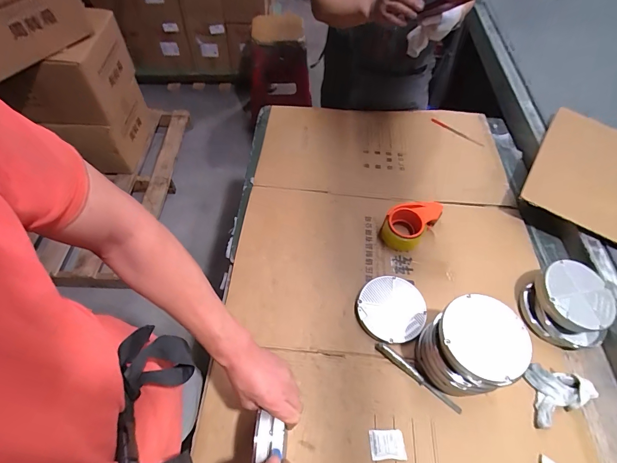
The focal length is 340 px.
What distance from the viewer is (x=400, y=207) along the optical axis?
75.7cm

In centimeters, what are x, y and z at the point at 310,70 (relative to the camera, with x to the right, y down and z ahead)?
(0.7, -69.1, 143.4)

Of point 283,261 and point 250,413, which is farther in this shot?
point 283,261

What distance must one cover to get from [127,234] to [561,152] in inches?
41.58

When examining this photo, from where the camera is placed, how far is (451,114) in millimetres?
1088

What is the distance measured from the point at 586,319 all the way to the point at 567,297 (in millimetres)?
46

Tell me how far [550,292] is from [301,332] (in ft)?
1.57

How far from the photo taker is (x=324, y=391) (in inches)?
23.74

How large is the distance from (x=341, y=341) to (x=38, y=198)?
537 mm

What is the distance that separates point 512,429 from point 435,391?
136mm

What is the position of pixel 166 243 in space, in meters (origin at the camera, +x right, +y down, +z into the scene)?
(-0.174, 0.015, 0.408)

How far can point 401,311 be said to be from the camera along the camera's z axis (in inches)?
26.21

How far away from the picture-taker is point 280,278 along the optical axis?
0.71 meters

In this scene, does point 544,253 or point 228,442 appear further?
point 544,253

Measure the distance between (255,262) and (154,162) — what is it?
1.16 m

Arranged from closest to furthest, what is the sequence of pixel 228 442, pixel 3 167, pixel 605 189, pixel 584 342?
pixel 3 167, pixel 228 442, pixel 584 342, pixel 605 189

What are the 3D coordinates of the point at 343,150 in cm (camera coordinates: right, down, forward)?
(10.5, -23.8, 98.8)

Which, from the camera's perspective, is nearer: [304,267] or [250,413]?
[250,413]

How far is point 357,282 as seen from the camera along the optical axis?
72.0 cm

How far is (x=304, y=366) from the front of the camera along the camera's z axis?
0.62 metres

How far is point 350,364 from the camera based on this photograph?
63.1 cm

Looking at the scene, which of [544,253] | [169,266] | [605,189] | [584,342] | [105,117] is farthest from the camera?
[105,117]

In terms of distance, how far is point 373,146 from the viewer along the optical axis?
0.95 metres
